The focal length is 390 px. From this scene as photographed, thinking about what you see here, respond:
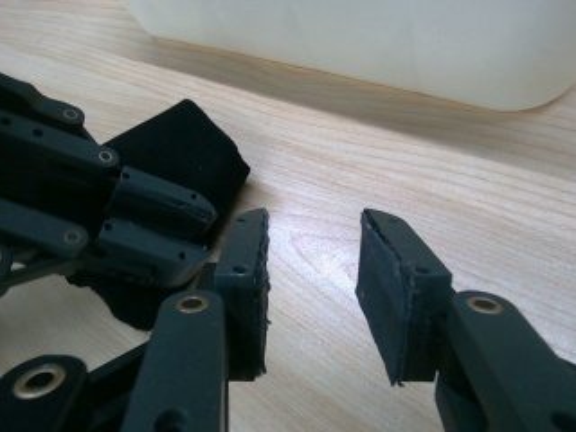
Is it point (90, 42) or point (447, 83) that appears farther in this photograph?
point (90, 42)

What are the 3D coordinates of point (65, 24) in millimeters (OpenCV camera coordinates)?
(-209, -180, 360)

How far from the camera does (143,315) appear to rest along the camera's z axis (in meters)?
0.17

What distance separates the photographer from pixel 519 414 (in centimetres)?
4.7

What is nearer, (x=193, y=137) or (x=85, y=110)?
(x=193, y=137)

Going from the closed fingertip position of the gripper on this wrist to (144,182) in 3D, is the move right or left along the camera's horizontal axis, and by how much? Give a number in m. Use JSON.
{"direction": "left", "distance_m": 0.064}

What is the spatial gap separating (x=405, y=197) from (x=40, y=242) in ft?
0.45

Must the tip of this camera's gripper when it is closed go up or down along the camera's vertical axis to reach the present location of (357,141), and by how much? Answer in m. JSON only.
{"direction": "up", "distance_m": 0.042}

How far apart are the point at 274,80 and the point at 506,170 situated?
0.435 feet

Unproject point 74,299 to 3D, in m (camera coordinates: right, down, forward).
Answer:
(-0.113, 0.044, 0.204)

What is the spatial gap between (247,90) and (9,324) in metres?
0.19

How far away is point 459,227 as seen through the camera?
0.15m

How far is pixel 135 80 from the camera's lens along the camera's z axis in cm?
27.6

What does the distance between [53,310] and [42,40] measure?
28.9 cm

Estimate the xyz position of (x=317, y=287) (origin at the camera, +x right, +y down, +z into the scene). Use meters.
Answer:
(0.012, 0.029, 0.162)

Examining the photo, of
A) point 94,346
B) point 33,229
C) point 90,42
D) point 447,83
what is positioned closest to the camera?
point 33,229

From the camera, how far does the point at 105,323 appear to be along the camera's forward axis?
7.50 inches

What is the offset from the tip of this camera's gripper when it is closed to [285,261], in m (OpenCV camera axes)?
(-0.008, 0.014, 0.060)

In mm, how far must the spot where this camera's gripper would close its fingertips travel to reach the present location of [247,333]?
44

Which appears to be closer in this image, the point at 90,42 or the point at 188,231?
the point at 188,231

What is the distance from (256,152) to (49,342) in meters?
0.14

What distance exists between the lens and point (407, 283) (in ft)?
0.23

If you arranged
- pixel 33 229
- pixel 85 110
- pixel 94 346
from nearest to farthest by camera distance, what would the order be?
1. pixel 33 229
2. pixel 94 346
3. pixel 85 110

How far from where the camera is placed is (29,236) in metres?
0.12

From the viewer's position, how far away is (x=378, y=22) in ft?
0.51

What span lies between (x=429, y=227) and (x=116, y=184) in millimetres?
125

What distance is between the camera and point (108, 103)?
0.902 ft
